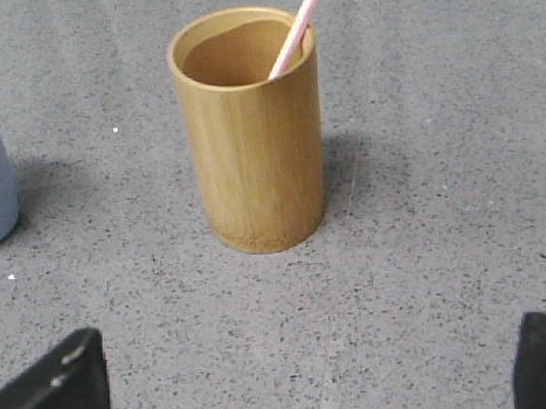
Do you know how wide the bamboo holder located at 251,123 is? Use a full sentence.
Width-wise, the bamboo holder located at 251,123 comes in at 73 millimetres.

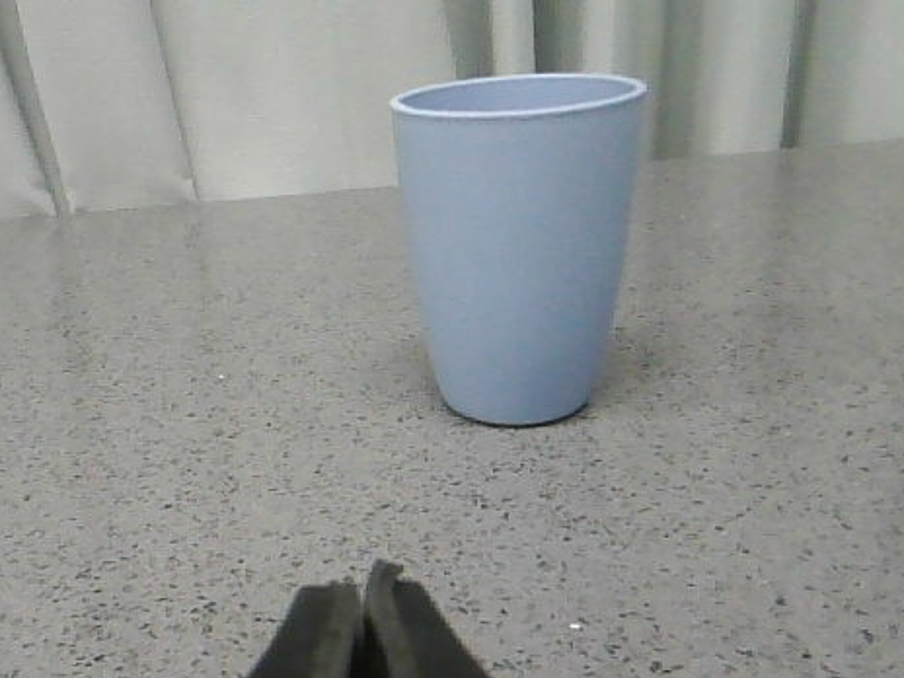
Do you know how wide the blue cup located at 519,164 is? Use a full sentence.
Width-wise, the blue cup located at 519,164 comes in at 68 millimetres.

